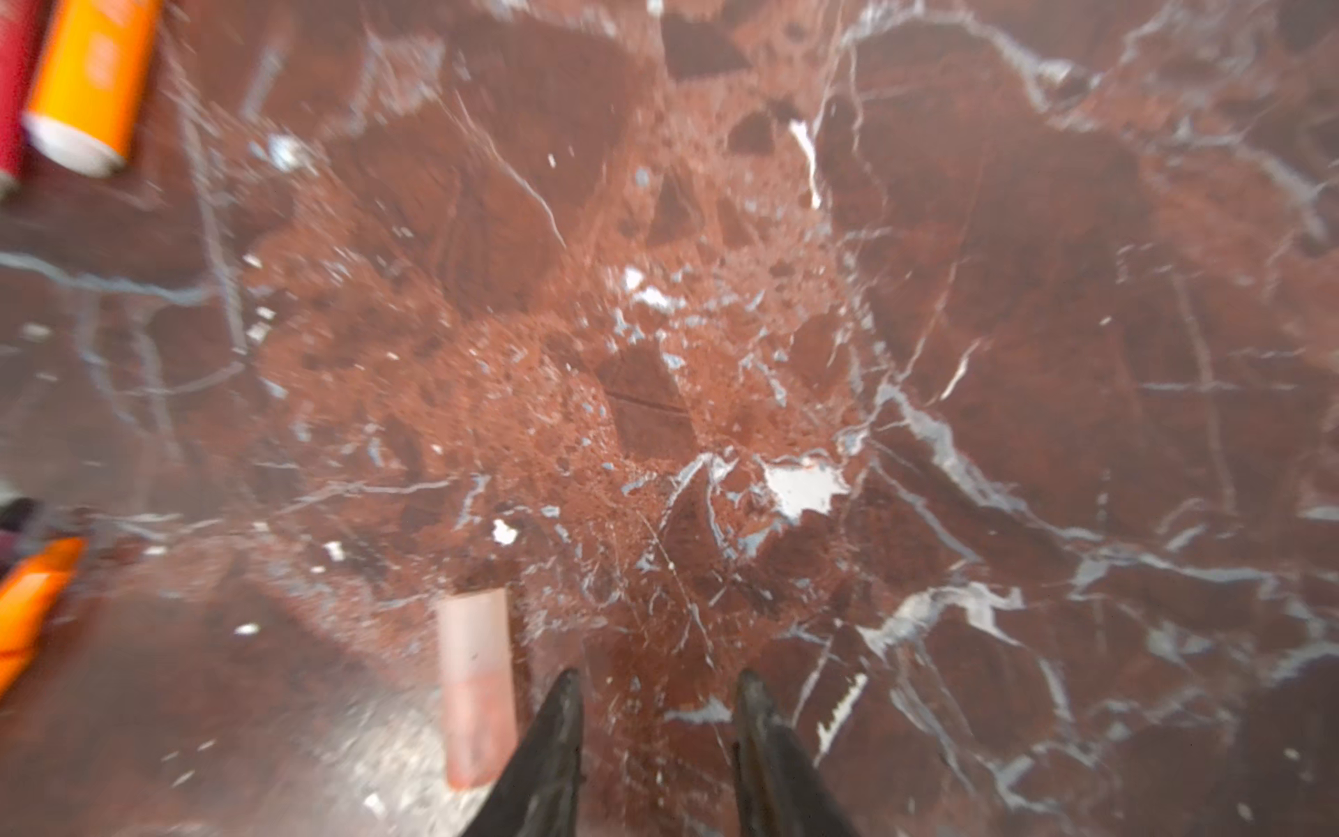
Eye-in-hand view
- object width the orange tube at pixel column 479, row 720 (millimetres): 16
